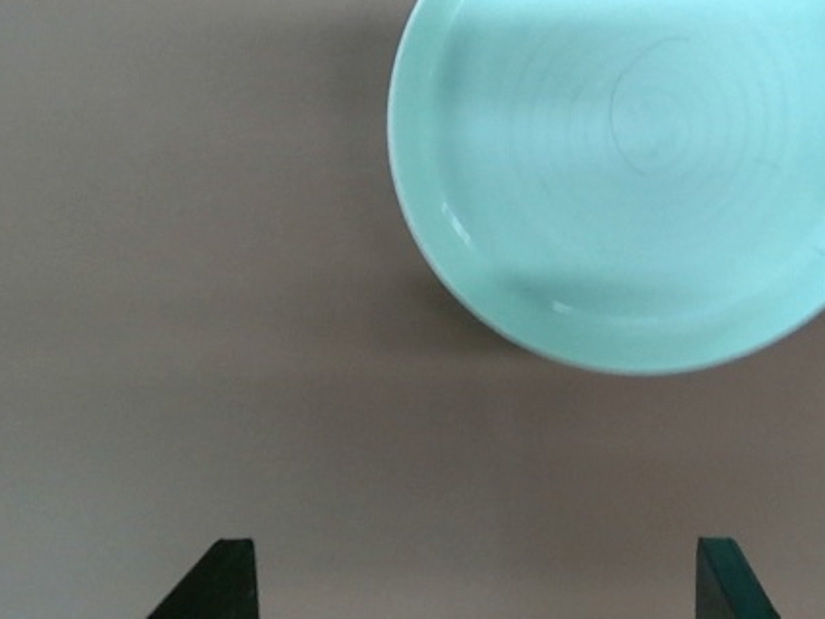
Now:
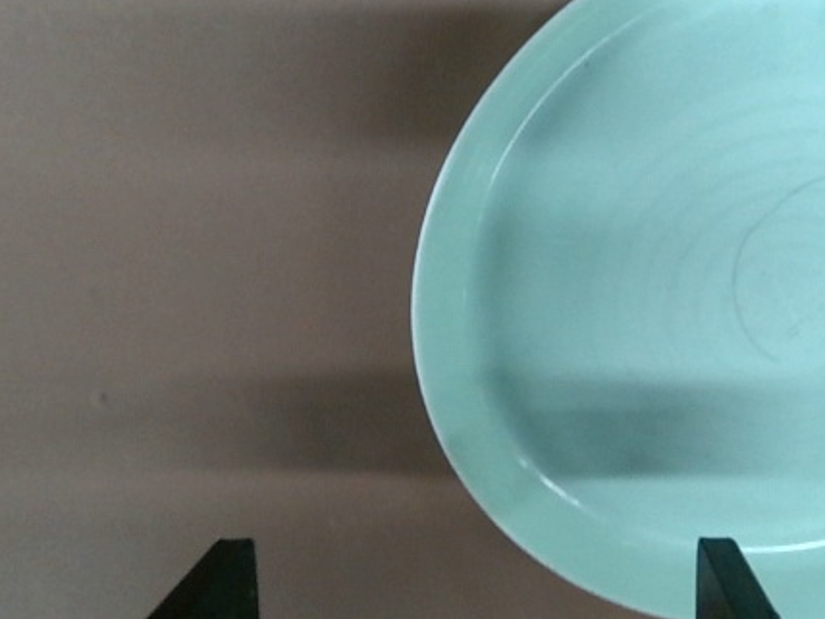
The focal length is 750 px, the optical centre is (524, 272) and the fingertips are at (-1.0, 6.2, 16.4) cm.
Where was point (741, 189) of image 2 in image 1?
[609, 50]
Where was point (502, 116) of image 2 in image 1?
out of view
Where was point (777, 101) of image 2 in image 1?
out of view
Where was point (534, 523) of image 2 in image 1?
[504, 311]
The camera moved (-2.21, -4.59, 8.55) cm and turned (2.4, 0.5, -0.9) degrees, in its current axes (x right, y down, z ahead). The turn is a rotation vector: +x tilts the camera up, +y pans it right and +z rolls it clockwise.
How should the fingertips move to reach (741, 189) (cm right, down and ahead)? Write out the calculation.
Match in image 1: (609, 50)
Lens distortion: small
Without the rotation = (609, 50) rotated by (-2.4, -0.5, 0.9) degrees = (605, 85)
Parallax in x = 605 − 741 = -136 px
Pixels from centre = 605 − 524 = 81 px
Depth = (focal length × move right − pixels from centre × move ahead) ÷ parallax = (750 × (-2.21) − 81 × 8.55) ÷ (-136) = (-1657.5 − 692.55) ÷ (-136) = -2350.05 ÷ (-136) = 17.3 cm
Right of the camera = (x − centre x) × depth ÷ focal length = (741 − 524) × 17.3 ÷ 750 = 5.0 cm
Down from the camera = (y − centre y) × depth ÷ focal length = (189 − 272) × 17.3 ÷ 750 = -1.9 cm
From the fingertips = (right, down, depth) − fingertips = (5.0, -1.9, 17.3) − (-1.0, 6.2, 16.4) = (6.0, -8.1, 0.9) cm
Between the fingers? no
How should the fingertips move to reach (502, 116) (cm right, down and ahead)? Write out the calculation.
Match in image 1: out of view, so can't triangulate
Estimated depth ≈ 16.1 cm
Right of the camera = (x − centre x) × depth ÷ focal length = (502 − 524) × 16.1 ÷ 750 = -0.5 cm
Down from the camera = (y − centre y) × depth ÷ focal length = (116 − 272) × 16.1 ÷ 750 = -3.3 cm
From the fingertips = (right, down, depth) − fingertips = (-0.5, -3.3, 16.1) − (-1.0, 6.2, 16.4) = (0.5, -9.5, -0.3) cm
Between the fingers? no
